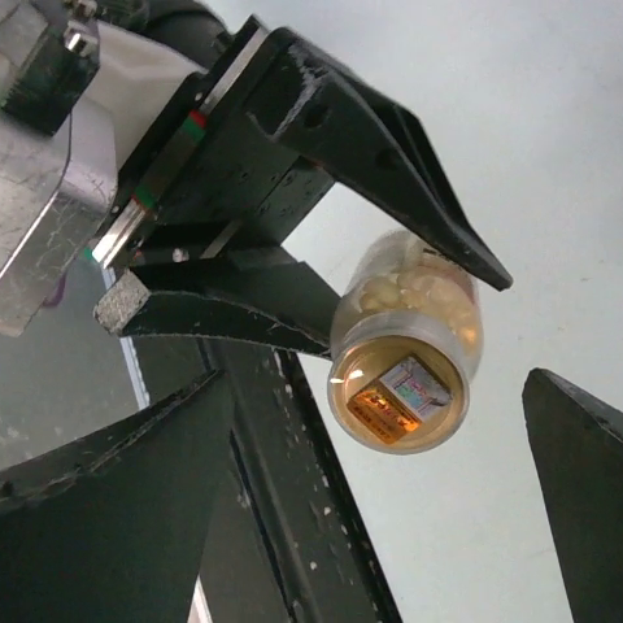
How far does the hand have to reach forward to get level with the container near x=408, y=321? 0.015 m
